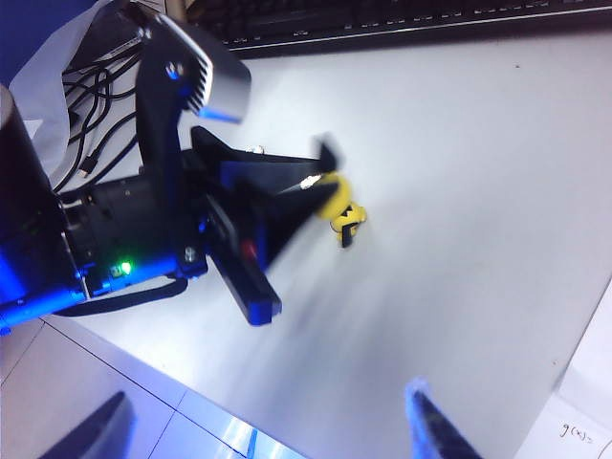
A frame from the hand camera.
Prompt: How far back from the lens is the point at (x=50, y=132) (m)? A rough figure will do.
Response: 0.48 m.

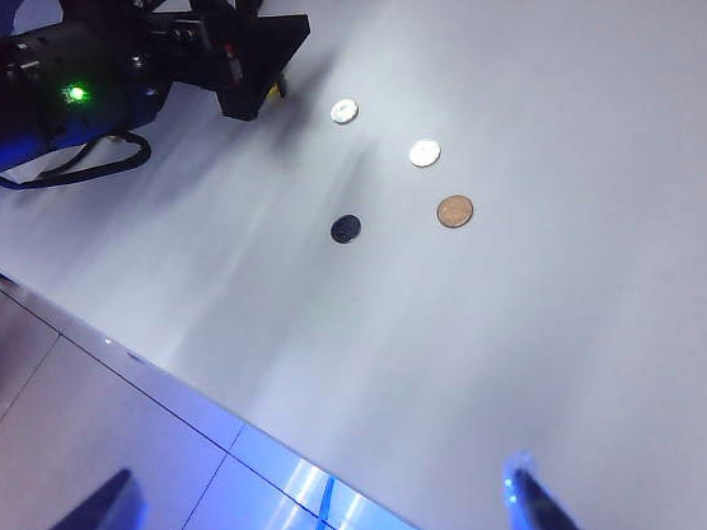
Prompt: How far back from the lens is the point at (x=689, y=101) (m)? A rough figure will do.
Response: 0.29 m.

